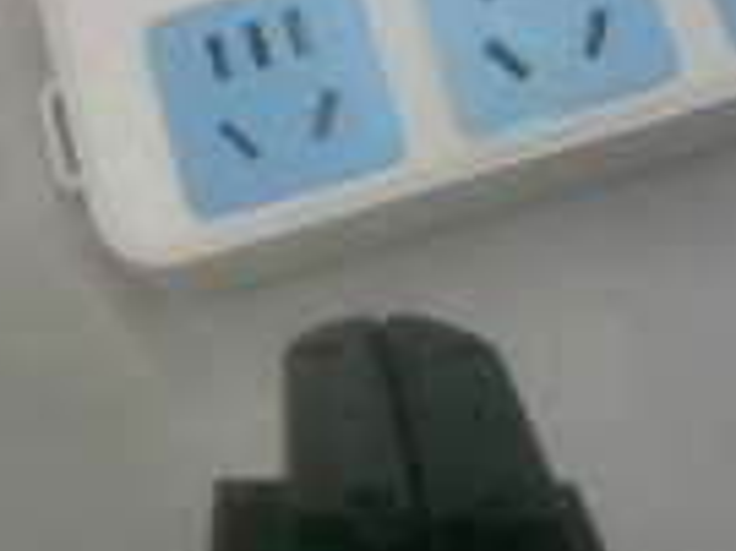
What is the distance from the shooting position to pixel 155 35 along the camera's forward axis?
185 mm

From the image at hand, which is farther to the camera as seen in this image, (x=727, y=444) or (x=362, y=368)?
(x=727, y=444)

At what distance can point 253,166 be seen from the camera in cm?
18.1

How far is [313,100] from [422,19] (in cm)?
2.1

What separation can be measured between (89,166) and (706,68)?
0.308ft

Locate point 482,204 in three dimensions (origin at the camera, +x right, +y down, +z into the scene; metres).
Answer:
(0.018, -0.011, 0.197)

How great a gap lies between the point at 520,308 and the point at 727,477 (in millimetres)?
44

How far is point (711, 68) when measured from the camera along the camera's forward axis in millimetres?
180

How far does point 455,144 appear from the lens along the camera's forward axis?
0.590 feet

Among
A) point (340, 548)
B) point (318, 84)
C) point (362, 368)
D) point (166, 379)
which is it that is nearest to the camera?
point (340, 548)

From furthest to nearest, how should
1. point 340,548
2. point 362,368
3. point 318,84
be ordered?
point 318,84 > point 362,368 > point 340,548

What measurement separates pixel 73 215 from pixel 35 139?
0.054 ft

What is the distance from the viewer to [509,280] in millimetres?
205

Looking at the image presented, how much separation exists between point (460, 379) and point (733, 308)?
0.358 feet

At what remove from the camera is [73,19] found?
187 mm

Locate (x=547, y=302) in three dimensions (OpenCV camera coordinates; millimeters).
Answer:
(30, 5, 204)

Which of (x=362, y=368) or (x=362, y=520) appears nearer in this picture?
(x=362, y=520)

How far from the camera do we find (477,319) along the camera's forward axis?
204 millimetres

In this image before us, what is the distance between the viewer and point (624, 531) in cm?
19.7

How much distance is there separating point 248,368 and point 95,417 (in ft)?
0.093

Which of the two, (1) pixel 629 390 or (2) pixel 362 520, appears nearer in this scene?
(2) pixel 362 520

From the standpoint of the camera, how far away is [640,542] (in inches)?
7.75

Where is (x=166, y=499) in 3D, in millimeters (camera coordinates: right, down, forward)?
(-35, 39, 201)
